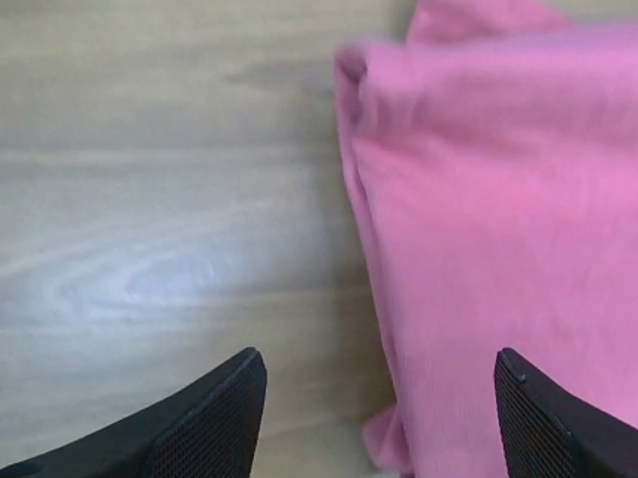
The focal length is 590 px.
How far forward until the jaws are level with the pink cloth @ <631, 203>? Roughly is fine. Say it as you would aloud.
ten centimetres
From the jaws, how far left or right is the pink cloth @ <631, 203>? Roughly is fine. Say it as you would aloud.
ten centimetres to the right
